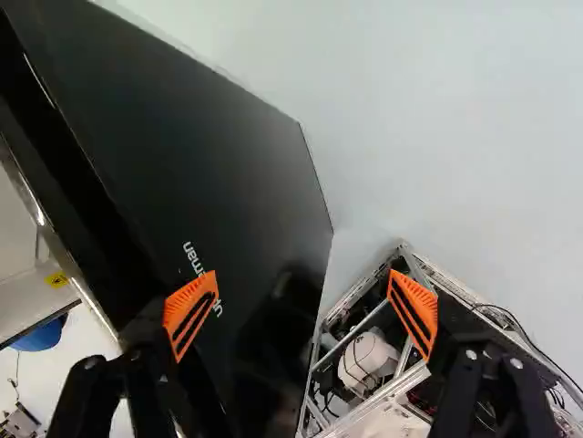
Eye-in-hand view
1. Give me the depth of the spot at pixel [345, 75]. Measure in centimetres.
About 74.2 centimetres.
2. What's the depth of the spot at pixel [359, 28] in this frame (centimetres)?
It's about 69.2 centimetres away.
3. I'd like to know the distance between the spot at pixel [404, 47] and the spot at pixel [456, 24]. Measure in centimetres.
My estimate is 15.9 centimetres.
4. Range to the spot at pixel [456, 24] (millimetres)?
Its depth is about 640 millimetres.
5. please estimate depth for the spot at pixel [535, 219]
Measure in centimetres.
Roughly 76.1 centimetres from the viewpoint.
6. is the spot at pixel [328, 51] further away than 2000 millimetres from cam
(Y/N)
N
